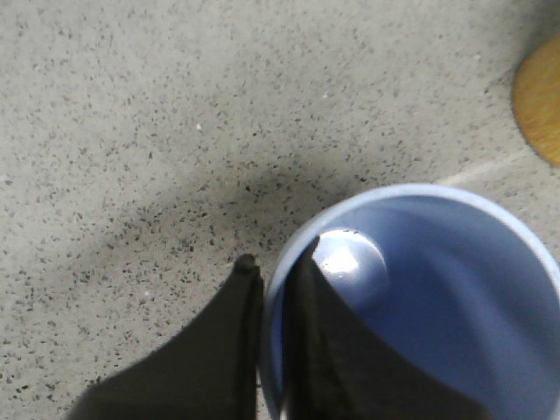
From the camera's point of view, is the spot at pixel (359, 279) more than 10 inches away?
no

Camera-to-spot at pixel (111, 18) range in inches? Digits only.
9.2

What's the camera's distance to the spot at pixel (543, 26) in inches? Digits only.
9.8

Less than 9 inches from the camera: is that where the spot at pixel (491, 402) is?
yes

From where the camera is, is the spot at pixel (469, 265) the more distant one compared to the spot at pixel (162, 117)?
no

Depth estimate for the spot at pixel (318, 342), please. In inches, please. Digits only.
3.1

